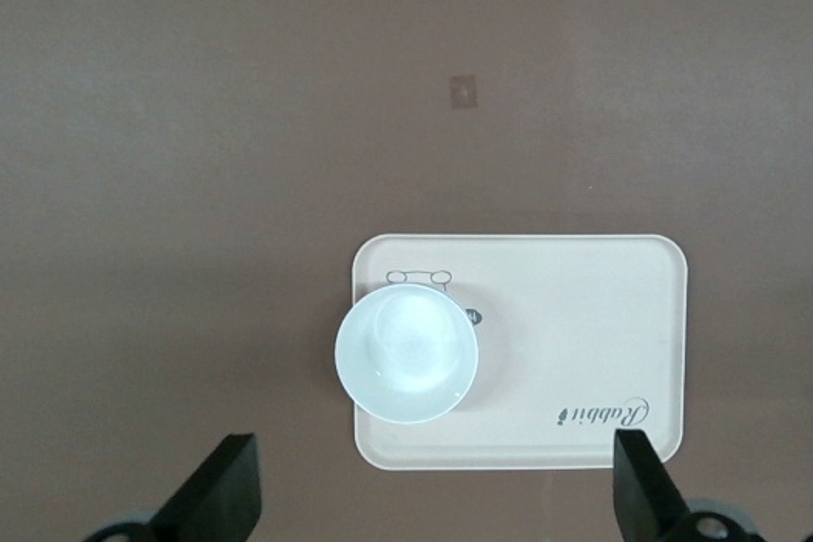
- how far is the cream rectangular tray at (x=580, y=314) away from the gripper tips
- Looks like 41 cm.
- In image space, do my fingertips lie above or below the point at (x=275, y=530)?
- In the photo, the fingertips are above the point at (x=275, y=530).
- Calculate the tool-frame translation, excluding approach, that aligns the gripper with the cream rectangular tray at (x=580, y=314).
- It's 11 cm to the right and 6 cm down.
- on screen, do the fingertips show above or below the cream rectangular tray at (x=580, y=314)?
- The fingertips appear below the cream rectangular tray at (x=580, y=314) in the photo.
